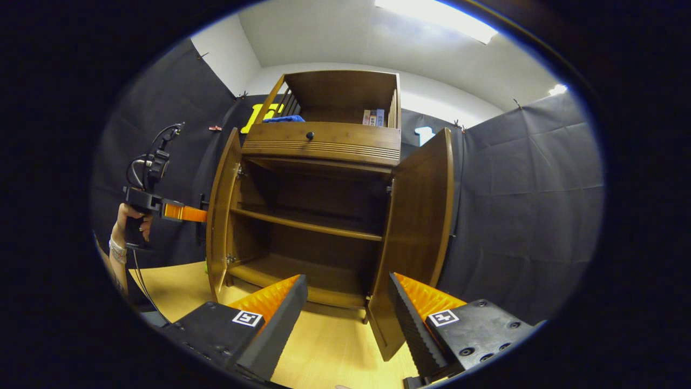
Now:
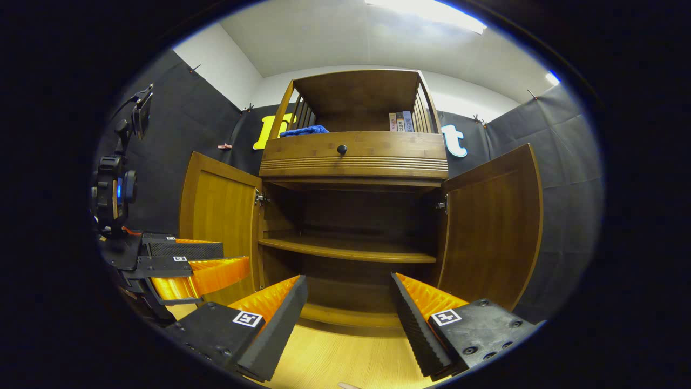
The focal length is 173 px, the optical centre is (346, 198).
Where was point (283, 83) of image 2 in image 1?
[276, 76]
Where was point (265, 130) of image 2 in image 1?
[253, 116]
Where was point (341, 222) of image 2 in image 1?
[309, 204]
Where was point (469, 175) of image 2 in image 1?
[408, 161]
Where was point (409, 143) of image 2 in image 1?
[368, 134]
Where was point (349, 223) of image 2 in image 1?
[315, 206]
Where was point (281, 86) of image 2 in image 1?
[274, 78]
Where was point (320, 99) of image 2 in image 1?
[306, 93]
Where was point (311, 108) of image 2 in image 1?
[297, 100]
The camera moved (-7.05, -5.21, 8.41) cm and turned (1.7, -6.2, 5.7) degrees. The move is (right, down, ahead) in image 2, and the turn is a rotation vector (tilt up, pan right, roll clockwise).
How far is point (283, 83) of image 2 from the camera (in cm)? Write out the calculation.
Match in image 1: (276, 76)
Lens distortion: too large to triangulate
Estimated depth ≈ 140.8 cm
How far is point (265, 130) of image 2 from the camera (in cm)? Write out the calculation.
Match in image 1: (253, 116)
Lens distortion: too large to triangulate
Estimated depth ≈ 102.8 cm
